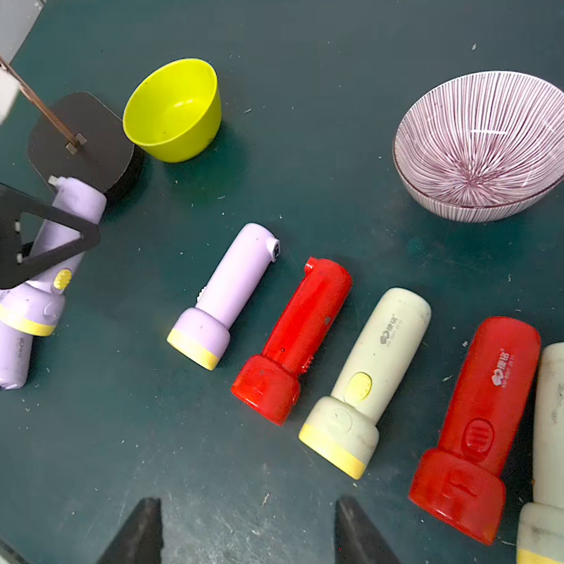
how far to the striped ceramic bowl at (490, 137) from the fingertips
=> I'd put it at 33.6 cm.
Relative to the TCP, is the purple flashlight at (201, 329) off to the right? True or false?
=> False.
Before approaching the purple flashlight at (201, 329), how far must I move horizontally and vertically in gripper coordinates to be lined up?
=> To line the gripper up with the purple flashlight at (201, 329) in its own frame, it should move 3.2 cm to the left and 6.4 cm down.
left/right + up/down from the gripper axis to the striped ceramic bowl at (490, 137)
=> Move 19.6 cm to the right and 6.1 cm up.
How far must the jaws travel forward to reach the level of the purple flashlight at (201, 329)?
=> Around 19.6 cm to go.
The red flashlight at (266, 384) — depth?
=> I'd say 26.4 cm.
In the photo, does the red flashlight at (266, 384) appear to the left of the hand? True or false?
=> False.
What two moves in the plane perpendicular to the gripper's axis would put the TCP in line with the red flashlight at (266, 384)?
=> To center the red flashlight at (266, 384) on the tool axis, the gripper moves 1.7 cm to the right and 7.7 cm down.
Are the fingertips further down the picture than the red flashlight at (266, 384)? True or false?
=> True.
